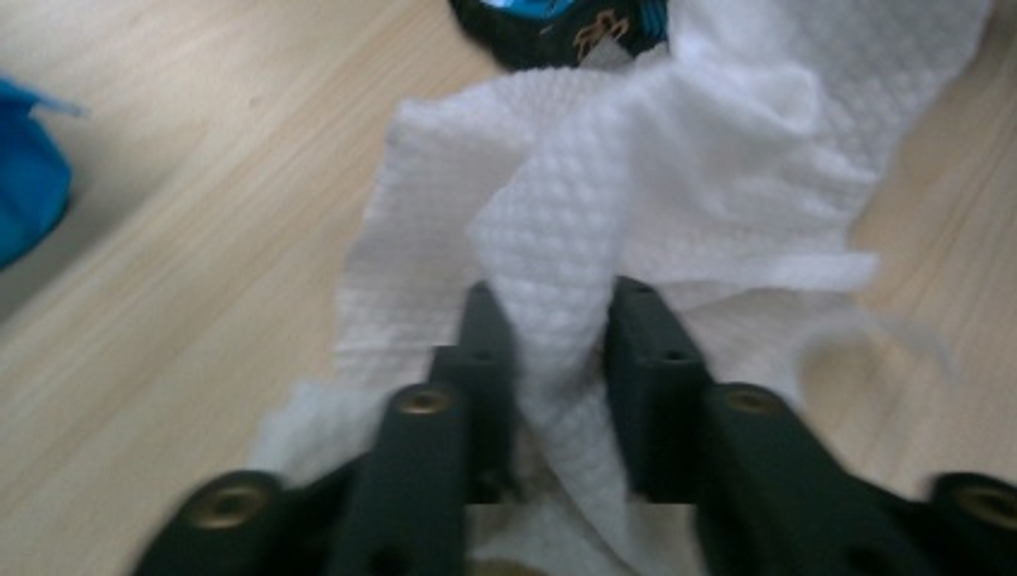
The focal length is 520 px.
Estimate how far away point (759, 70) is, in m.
0.100
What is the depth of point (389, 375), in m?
0.095
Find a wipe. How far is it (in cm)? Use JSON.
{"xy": [679, 174], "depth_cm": 9.9}
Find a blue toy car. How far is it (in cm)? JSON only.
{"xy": [538, 32], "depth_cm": 14.0}
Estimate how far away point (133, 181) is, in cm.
13.2
